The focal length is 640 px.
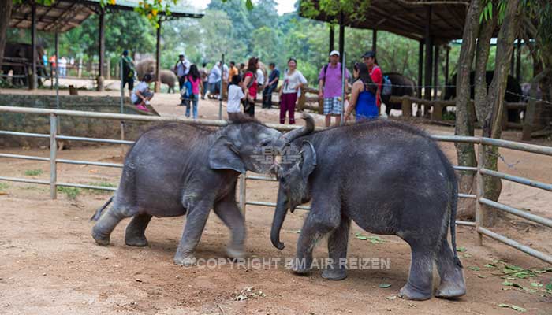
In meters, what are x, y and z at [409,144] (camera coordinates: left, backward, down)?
(-1.02, -4.88, -0.10)

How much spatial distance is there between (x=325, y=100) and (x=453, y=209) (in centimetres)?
718

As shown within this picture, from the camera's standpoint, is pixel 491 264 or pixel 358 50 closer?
pixel 491 264

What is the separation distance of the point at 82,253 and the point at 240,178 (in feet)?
7.72

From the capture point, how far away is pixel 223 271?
5.23m

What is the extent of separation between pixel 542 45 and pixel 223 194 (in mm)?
5257

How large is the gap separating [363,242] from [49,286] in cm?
332

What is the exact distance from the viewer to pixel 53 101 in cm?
1282

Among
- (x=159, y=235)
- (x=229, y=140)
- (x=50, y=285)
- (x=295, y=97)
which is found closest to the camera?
(x=50, y=285)

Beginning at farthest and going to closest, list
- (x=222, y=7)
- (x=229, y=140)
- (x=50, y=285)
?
(x=222, y=7) → (x=229, y=140) → (x=50, y=285)

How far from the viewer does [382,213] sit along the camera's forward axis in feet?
15.8

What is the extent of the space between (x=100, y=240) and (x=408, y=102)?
13.7 meters

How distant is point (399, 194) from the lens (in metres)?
4.77

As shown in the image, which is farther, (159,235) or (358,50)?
(358,50)

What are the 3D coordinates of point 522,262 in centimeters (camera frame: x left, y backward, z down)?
(-238, -620, 102)

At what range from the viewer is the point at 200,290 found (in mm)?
4691

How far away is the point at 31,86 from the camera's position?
2102cm

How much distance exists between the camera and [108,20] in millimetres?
37688

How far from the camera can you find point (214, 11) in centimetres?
6419

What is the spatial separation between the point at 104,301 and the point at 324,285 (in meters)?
1.69

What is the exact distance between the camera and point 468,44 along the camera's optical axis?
7746 mm

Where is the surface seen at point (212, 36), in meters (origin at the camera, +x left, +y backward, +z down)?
(6.03, -60.91, -11.49)

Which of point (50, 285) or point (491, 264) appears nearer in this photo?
point (50, 285)
